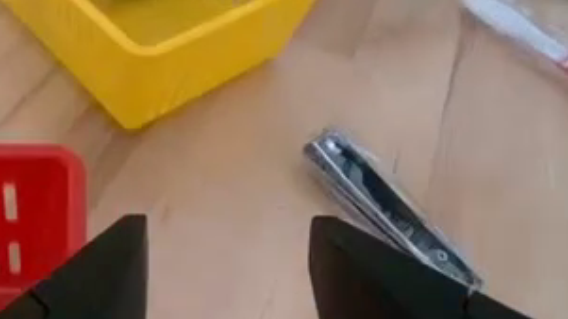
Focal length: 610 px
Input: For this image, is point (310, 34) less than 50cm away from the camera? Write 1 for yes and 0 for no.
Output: 1
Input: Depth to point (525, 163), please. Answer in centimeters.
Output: approximately 28.8cm
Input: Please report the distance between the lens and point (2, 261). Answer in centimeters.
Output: approximately 17.2cm
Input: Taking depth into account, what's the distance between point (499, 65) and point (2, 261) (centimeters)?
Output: approximately 25.9cm
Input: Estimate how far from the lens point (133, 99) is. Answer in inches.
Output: approximately 8.3in
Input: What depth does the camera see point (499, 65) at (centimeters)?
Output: approximately 32.9cm
